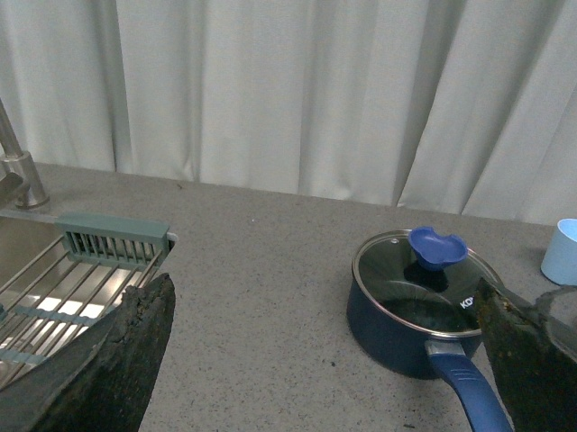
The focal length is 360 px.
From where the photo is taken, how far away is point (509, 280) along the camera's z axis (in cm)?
55.1

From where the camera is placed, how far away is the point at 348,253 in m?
0.577

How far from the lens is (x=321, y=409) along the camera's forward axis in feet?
1.182

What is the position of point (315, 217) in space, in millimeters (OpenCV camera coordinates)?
(51, -8, 661)

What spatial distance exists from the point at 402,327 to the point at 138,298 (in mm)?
322

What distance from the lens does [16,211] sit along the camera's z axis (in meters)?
0.639

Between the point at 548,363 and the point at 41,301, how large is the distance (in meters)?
0.649

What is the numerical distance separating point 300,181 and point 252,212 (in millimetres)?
128

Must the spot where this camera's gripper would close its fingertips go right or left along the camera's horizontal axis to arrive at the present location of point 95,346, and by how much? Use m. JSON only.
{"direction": "left", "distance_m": 0.048}

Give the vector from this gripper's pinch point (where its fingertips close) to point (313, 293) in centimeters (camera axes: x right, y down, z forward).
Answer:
(2.5, 8.1, 39.4)

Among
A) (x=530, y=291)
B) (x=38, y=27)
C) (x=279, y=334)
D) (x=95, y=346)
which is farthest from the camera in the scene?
(x=38, y=27)

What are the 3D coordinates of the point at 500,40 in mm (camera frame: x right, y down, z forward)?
(322, -274, 539)

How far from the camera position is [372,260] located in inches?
17.07

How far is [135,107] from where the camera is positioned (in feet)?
2.168

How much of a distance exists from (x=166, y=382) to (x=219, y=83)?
485mm

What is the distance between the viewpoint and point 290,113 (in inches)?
25.00

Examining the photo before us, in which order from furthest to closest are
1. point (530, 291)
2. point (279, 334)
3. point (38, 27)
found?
point (38, 27)
point (530, 291)
point (279, 334)

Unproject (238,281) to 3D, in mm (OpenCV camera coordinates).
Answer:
(-70, 84, 509)

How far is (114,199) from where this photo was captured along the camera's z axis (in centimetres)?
67.7

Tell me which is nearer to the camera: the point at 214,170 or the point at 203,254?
the point at 203,254

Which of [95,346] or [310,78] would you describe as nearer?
[95,346]

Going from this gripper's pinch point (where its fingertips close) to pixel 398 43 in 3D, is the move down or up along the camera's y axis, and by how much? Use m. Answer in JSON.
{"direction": "up", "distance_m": 0.292}

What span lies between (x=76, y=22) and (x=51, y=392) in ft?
2.381

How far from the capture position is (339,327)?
1.479 ft

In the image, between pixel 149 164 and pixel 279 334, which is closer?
pixel 279 334

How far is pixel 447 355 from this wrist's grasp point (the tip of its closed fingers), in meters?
0.295

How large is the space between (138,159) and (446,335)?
649mm
